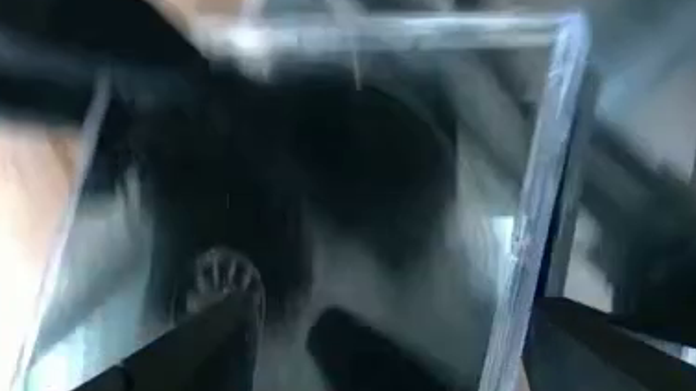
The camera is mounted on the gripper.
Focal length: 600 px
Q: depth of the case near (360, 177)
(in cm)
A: 13.9
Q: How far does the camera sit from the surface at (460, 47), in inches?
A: 5.3
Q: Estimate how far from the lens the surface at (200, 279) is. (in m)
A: 0.150
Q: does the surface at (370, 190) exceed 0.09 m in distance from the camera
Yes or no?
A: Yes.
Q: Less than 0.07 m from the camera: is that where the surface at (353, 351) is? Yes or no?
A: No.
